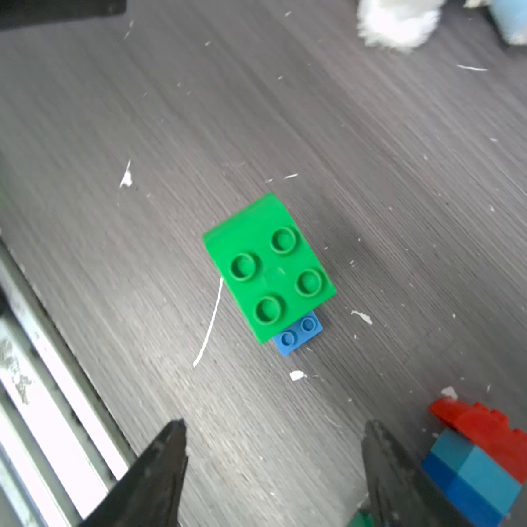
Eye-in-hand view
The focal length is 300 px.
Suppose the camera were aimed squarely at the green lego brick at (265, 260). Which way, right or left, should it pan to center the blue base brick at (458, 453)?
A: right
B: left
A: right
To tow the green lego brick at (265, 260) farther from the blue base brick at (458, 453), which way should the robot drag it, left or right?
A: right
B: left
B: left
